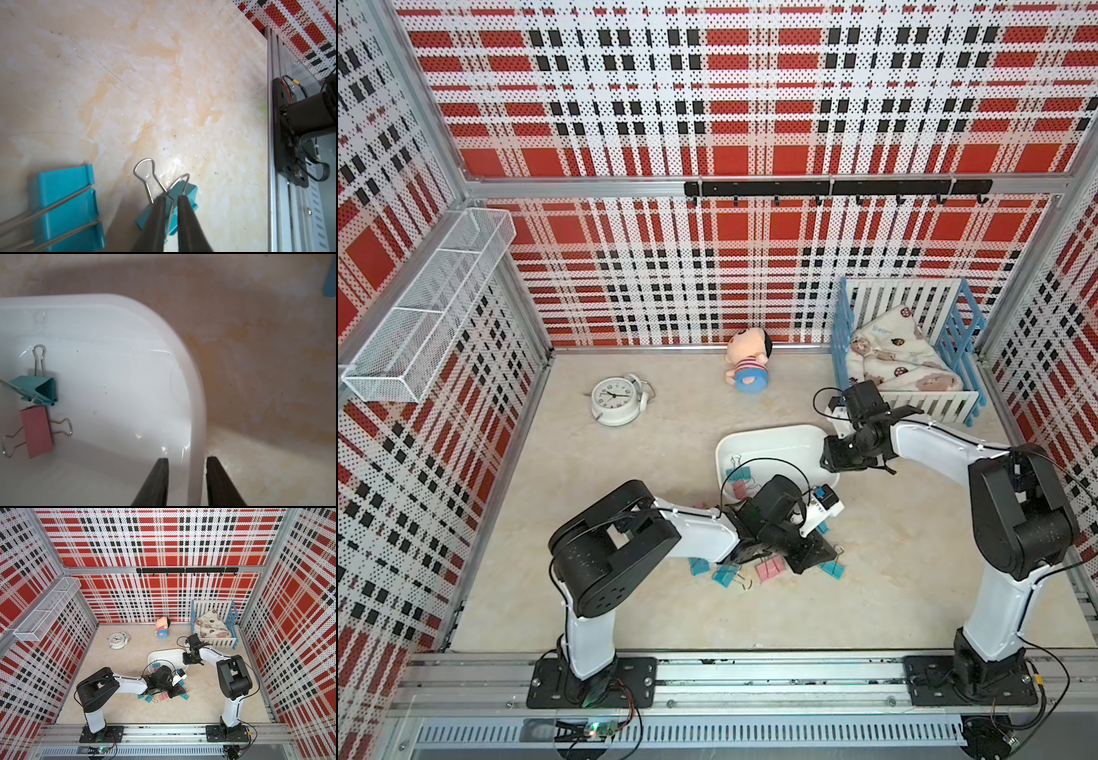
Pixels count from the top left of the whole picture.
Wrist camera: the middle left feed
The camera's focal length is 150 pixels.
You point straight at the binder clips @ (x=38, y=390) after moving 15.9 centimetres to the left and 1.2 centimetres up.
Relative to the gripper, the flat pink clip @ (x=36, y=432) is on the left.
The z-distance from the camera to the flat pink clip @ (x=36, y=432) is 17.2 centimetres.
